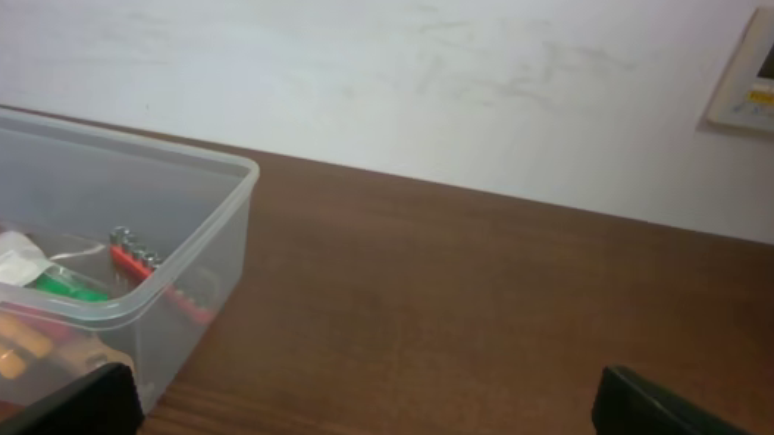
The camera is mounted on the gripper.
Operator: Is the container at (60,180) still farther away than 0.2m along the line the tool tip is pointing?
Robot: Yes.
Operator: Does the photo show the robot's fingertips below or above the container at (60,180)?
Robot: Below.
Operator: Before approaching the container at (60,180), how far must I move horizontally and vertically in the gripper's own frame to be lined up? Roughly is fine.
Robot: 25cm to the left / 7cm down.
